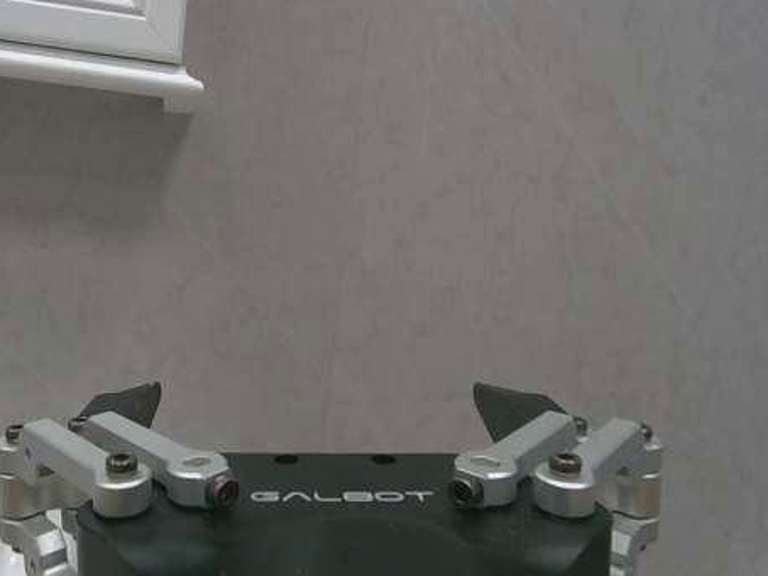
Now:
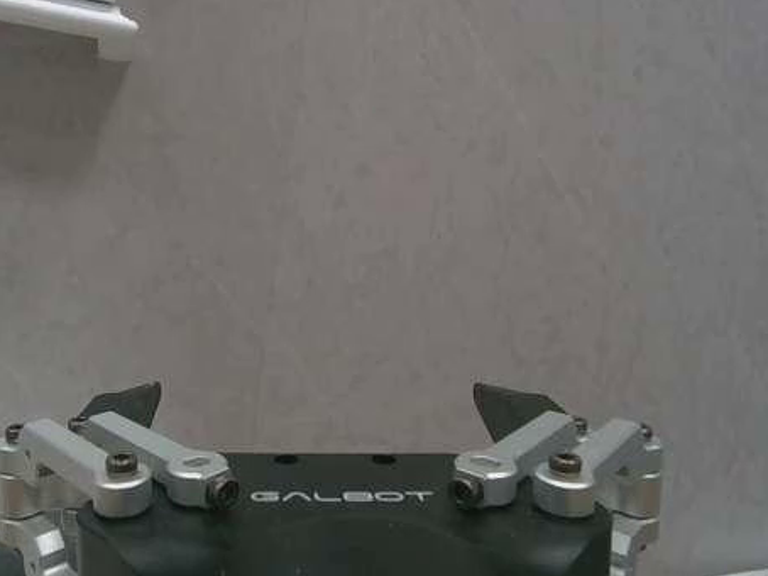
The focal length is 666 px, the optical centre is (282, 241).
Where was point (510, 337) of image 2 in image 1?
[577, 373]
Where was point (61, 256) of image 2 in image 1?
[131, 304]
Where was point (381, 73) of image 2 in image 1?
[439, 113]
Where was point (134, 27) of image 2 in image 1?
[199, 87]
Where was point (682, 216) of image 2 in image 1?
[755, 243]
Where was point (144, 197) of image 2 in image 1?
[209, 244]
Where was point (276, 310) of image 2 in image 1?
[340, 351]
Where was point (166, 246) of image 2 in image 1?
[231, 291]
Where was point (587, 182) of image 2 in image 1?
[653, 212]
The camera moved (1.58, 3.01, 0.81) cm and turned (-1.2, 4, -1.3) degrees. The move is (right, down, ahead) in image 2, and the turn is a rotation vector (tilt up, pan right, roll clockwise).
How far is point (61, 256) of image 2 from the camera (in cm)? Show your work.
In image 1: (131, 304)
Lens distortion: small
Without the rotation = (131, 304) rotated by (1.2, -4, 1.3) degrees = (80, 287)
Disparity in y = 287 − 256 = 31 px
Pixels from centre = 287 − 241 = 46 px
Depth = (focal length × move down − pixels from centre × move ahead) / disparity = (666 × 3.01 − 46 × 0.81) / 31 = (2004.66 − 37.26) / 31 = 1967.4 / 31 = 63.5 cm
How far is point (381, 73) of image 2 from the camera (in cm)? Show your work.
In image 1: (439, 113)
Lens distortion: small
Without the rotation = (439, 113) rotated by (1.2, -4, 1.3) degrees = (394, 103)
Disparity in y = 103 − 73 = 30 px
Pixels from centre = 103 − 241 = -138 px
Depth = (focal length × move down − pixels from centre × move ahead) / disparity = (666 × 3.01 − (-138) × 0.81) / 30 = (2004.66 − (-111.78)) / 30 = 2116.44 / 30 = 70.5 cm
